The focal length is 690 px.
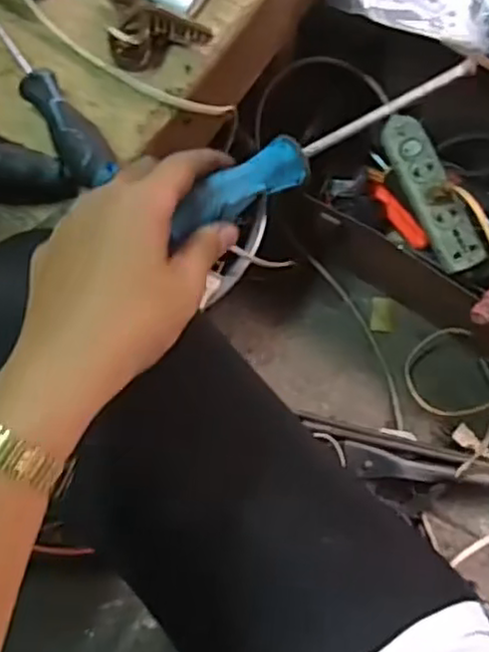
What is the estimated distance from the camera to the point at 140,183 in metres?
0.33

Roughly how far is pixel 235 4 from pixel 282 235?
0.28 meters

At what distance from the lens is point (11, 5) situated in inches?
21.12

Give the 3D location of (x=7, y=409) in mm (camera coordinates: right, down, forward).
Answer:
(-92, 31, 277)

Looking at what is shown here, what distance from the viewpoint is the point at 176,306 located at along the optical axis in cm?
31.1

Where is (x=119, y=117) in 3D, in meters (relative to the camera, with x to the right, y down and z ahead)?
(-0.096, -0.162, 0.522)

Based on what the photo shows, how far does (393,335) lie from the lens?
2.639ft

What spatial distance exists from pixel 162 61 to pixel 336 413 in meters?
0.44

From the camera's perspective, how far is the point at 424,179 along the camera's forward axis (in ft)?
2.35

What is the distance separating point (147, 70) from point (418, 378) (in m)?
0.48

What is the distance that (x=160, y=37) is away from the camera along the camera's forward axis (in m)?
0.53

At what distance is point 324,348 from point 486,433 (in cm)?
20.1

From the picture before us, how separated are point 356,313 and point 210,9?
0.40 metres

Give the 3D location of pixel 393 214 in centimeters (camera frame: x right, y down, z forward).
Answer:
(17.2, -13.1, 77.8)

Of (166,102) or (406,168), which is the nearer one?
(166,102)

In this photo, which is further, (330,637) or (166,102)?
(166,102)

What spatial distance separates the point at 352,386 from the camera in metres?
0.80

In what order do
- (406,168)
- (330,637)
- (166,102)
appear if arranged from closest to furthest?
(330,637), (166,102), (406,168)

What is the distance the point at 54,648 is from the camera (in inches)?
29.36

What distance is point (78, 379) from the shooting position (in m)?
0.28

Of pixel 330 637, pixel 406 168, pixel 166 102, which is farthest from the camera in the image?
pixel 406 168

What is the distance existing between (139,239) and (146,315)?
3.4 centimetres
